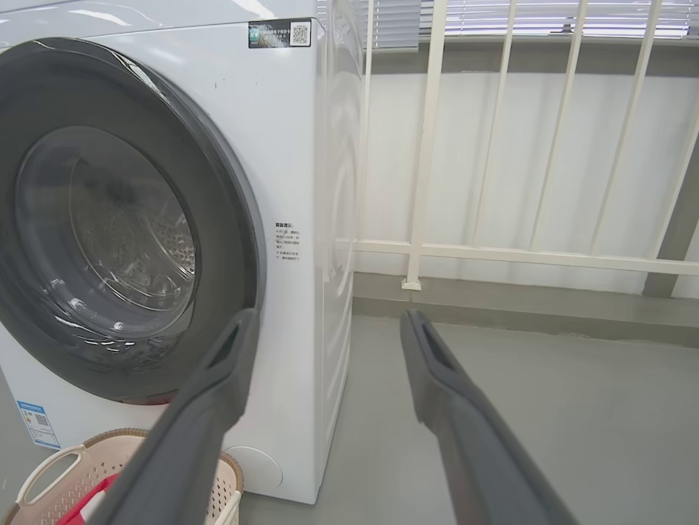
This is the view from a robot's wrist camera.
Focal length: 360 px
[request] Can you tell me which is farther away, the basket located at (65, 474) or the white railing located at (507, 251)? Tell me briefly.
[reply] The white railing.
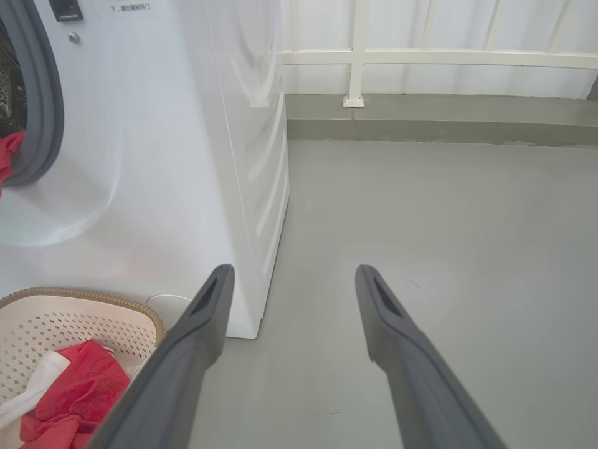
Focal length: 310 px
[request] Can you tell me which is farther away, pixel (428, 361) or the white railing located at (447, 59)? Tell me briefly.
[reply] The white railing located at (447, 59).
